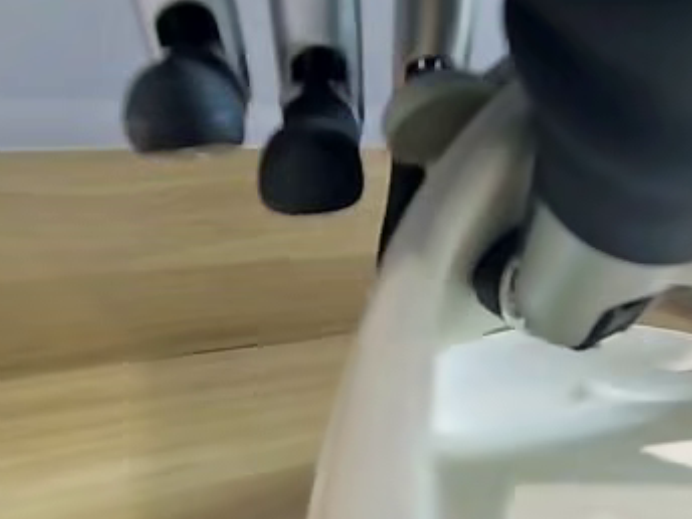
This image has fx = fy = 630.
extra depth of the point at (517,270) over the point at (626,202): 2.6 cm.
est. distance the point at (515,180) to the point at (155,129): 6.4 cm.
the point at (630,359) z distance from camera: 17.2 cm.
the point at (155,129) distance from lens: 11.9 cm.
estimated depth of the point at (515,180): 9.8 cm.
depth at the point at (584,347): 10.4 cm.
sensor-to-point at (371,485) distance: 8.4 cm.
